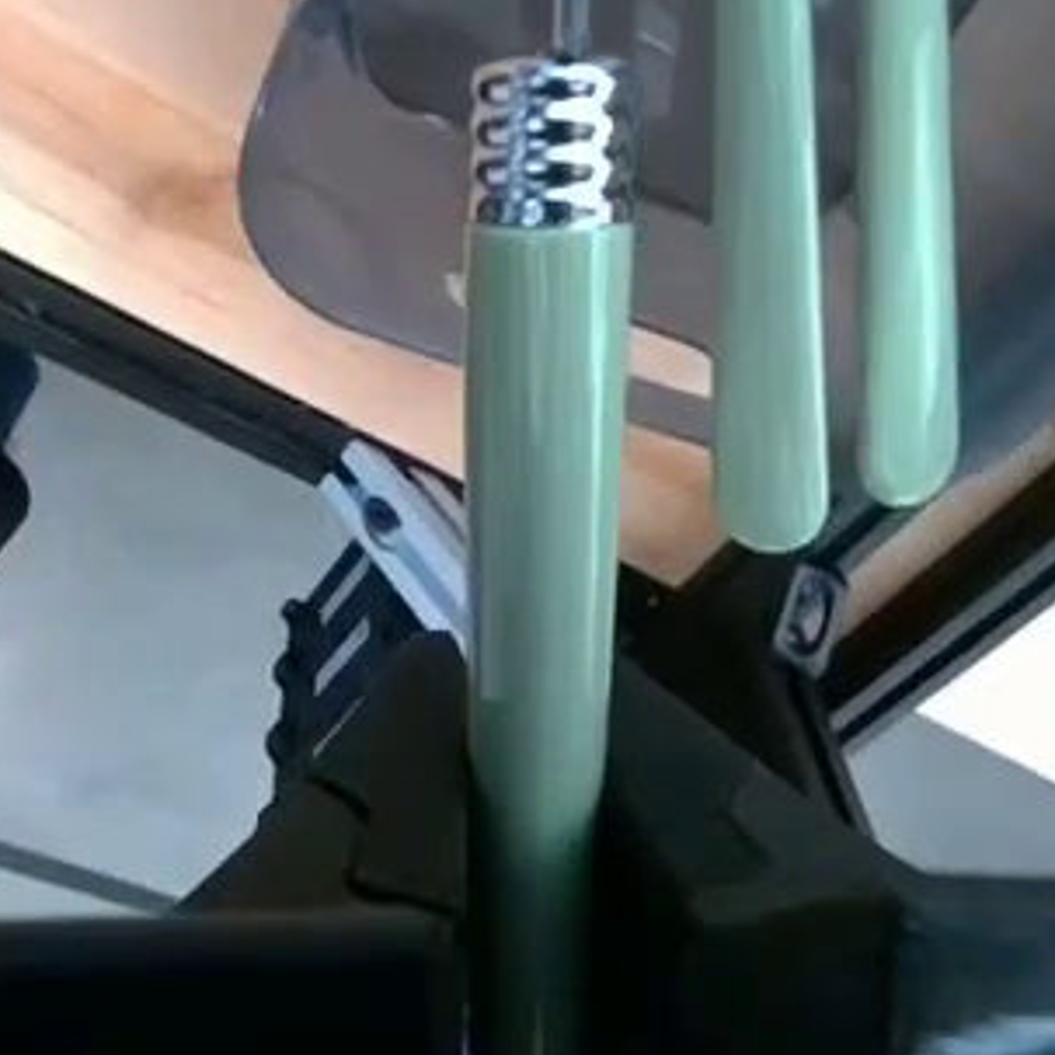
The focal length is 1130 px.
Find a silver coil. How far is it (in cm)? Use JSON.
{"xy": [551, 106], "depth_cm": 6.8}
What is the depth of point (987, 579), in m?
0.305
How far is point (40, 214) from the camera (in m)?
0.254
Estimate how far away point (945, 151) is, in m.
0.182
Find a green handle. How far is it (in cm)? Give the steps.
Position in the image: (907, 457)
Endpoints: (861, 189), (952, 189)
Apparent size = 952 - 861 = 91 px
Actual size ~ 1.5 cm
Distance = focal length * actual size / apparent size = 1130 * 1.5 / 91 = 18.6 cm
